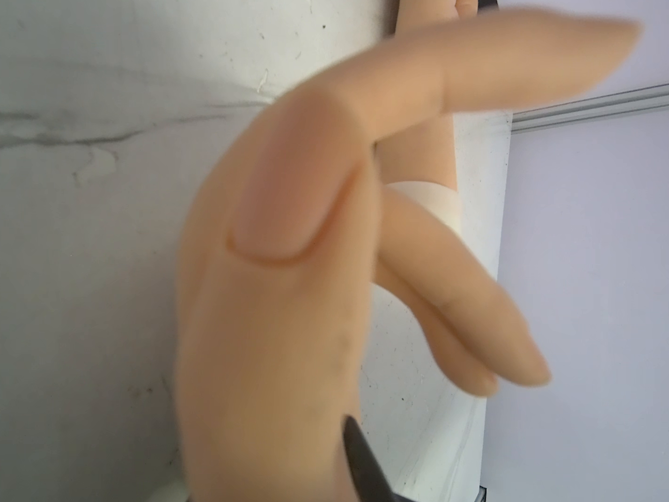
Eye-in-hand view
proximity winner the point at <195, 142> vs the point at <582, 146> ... The point at <195, 142>
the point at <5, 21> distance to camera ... 5 cm
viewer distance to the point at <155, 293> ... 8 cm
